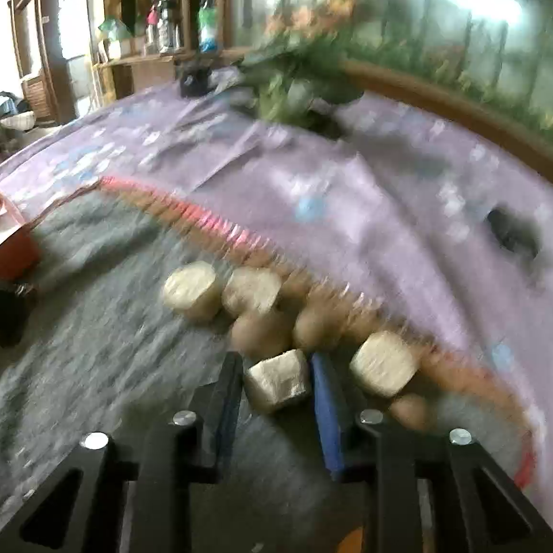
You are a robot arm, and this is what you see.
Give the depth of the pale cube-shaped chunk relative to the camera.
(A) 36 centimetres (B) 10 centimetres (C) 19 centimetres (D) 6 centimetres

(B)

